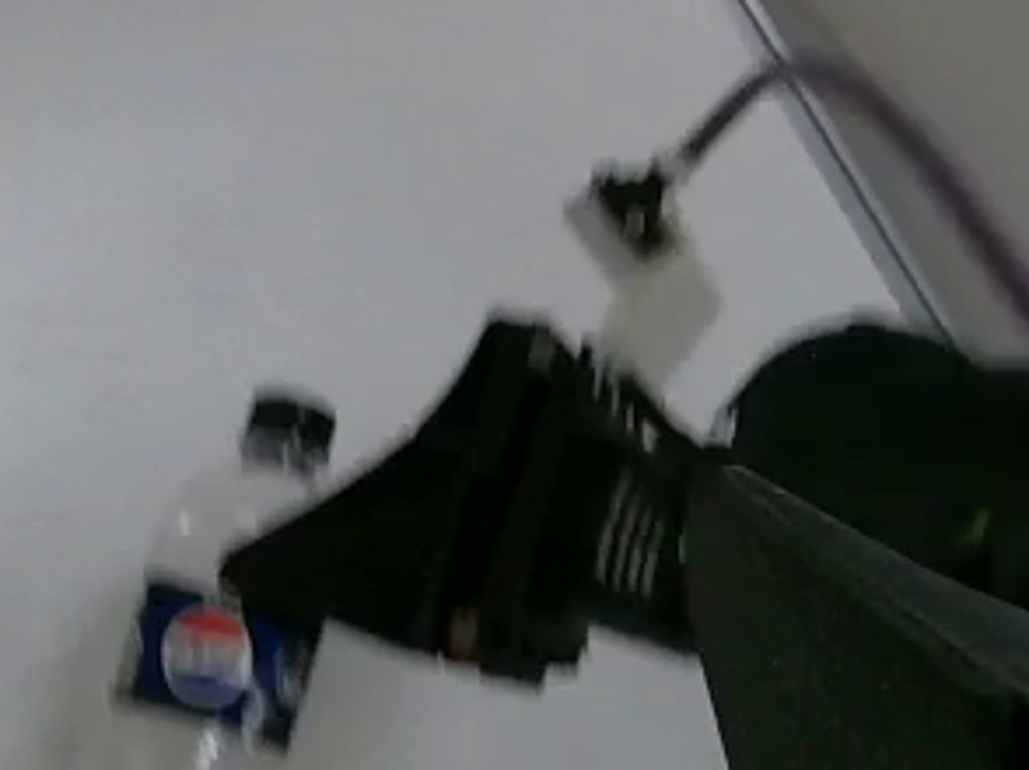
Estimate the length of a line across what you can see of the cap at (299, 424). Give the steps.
Physical span ≈ 3.1 cm
Endpoints: (249, 411), (334, 433)
Span in the image = sqrt((334 - 249)^2 + (433 - 411)^2) = 88 px
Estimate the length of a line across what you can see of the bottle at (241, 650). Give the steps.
Physical span ≈ 5.6 cm
Endpoints: (136, 625), (309, 667)
Span in the image = sqrt((309 - 136)^2 + (667 - 625)^2) = 178 px
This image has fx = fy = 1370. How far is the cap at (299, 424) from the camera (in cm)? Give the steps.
Distance = focal length * physical span / span in the image = 1370 * 3.1 / 88 = 48.3 cm
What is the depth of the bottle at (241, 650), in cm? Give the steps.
Distance = focal length * physical span / span in the image = 1370 * 5.6 / 178 = 43.1 cm
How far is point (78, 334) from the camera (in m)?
0.546
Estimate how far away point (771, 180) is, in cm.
78.9
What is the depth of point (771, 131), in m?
0.806
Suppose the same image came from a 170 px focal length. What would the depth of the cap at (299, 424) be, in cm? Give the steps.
Distance = focal length * physical span / span in the image = 170 * 3.1 / 88 = 6.0 cm
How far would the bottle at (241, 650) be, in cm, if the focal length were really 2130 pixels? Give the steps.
Distance = focal length * physical span / span in the image = 2130 * 5.6 / 178 = 67.0 cm
